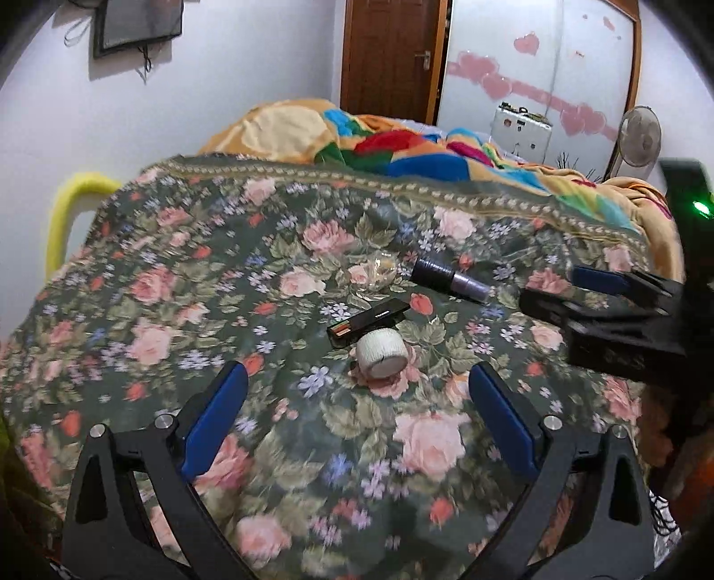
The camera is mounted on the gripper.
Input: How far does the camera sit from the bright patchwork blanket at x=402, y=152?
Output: The bright patchwork blanket at x=402, y=152 appears at a camera distance of 17.0 inches.
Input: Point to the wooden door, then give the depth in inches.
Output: x=388, y=58, 70.4 inches
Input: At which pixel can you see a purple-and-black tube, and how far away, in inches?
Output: x=449, y=280, 10.6 inches
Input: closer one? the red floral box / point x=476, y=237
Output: I can't find the red floral box in this picture.
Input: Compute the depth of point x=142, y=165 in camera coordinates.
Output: By my estimate, point x=142, y=165 is 30.5 inches from the camera.
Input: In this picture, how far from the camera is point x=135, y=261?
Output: Relative to the camera, point x=135, y=261 sits at a depth of 10.7 inches.
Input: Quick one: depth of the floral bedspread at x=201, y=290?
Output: The camera sees the floral bedspread at x=201, y=290 at a depth of 10.4 inches.
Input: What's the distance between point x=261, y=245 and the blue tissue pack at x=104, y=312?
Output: I can't answer that: there isn't a blue tissue pack in the photo.
